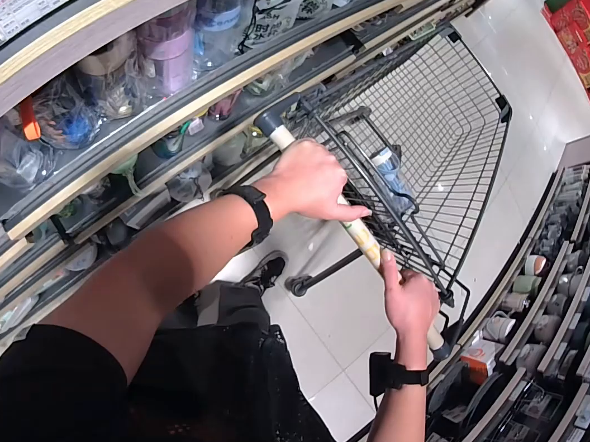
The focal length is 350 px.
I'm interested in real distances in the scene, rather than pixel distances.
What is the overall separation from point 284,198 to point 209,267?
0.462 feet

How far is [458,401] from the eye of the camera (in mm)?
1417

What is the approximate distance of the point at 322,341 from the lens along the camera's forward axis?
152.0 centimetres

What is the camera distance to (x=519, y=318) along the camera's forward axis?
1427mm

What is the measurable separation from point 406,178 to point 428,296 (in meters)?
0.692

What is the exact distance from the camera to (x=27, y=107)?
0.248 meters

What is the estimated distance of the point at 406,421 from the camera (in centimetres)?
41.4

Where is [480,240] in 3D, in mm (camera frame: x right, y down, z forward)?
(1056, 121, 1745)

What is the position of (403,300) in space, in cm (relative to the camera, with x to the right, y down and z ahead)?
(16.3, 11.5, 48.2)

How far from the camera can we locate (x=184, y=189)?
3.323 feet

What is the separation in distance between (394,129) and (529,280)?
4.154 feet

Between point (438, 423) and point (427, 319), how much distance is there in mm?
1330

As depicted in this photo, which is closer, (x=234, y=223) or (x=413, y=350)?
(x=234, y=223)

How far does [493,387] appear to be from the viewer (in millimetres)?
1200

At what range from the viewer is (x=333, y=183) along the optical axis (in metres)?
0.454

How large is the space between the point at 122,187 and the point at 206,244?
1.915ft

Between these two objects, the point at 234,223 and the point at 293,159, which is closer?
the point at 234,223

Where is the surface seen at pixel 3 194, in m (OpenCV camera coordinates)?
(-0.448, -0.035, 0.396)

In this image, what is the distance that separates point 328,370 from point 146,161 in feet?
4.201

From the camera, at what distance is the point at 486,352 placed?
1.439 meters
